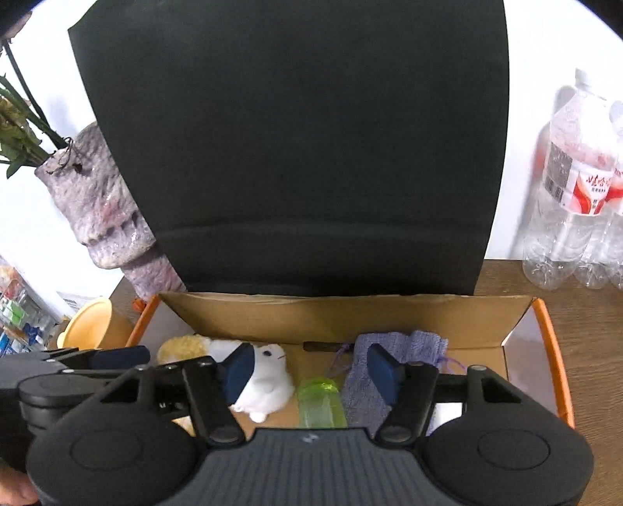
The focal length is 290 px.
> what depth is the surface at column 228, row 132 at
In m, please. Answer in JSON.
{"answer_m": 0.135}
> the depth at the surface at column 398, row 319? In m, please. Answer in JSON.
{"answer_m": 0.205}
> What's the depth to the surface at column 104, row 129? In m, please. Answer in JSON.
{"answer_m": 0.142}
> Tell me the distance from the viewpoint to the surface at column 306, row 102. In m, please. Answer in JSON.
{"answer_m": 0.114}
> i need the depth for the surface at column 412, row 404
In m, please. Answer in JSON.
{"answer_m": 0.068}
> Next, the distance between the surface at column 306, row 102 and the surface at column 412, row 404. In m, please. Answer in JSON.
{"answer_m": 0.126}
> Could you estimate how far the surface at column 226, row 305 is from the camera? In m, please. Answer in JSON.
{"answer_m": 0.235}
